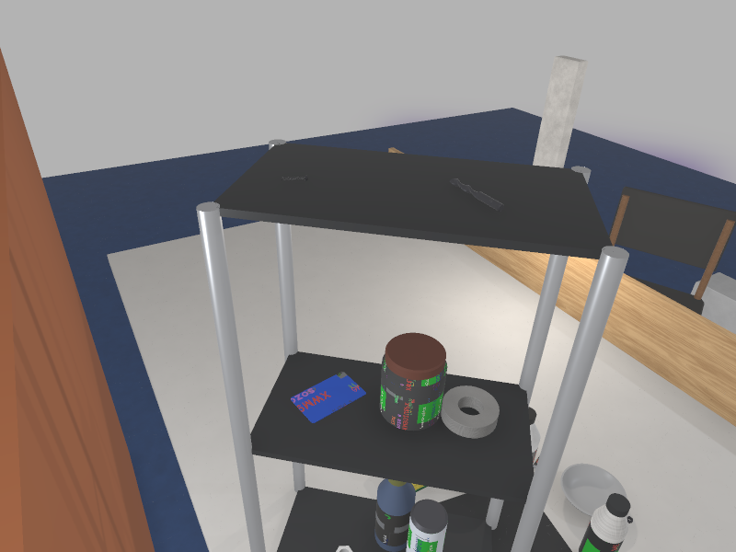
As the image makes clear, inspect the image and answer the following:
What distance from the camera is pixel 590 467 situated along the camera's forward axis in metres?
0.973

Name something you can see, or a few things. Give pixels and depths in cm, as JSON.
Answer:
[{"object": "card", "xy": [327, 396], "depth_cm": 69.3}, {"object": "bottle", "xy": [394, 513], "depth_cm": 78.6}, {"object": "jar", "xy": [412, 381], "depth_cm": 60.5}, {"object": "bowl", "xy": [589, 487], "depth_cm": 95.6}]

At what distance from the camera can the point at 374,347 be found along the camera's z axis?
1.276m

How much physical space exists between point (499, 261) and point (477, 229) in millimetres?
1204

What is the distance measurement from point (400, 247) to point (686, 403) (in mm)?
885

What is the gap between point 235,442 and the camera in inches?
23.75

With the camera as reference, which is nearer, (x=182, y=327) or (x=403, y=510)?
(x=403, y=510)

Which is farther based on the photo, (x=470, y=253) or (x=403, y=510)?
(x=470, y=253)

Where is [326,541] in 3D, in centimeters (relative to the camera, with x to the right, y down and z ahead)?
(-6.7, 42.5, 85.0)

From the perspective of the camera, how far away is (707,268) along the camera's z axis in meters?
2.134

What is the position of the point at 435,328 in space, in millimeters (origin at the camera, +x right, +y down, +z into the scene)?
(171, 134, 1343)

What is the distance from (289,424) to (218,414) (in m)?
0.488

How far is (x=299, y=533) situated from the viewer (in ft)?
2.823

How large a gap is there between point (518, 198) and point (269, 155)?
263 mm

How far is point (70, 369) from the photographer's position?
0.681 metres

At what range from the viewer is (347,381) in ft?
2.358

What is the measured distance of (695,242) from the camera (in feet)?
6.972

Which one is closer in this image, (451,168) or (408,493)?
(451,168)
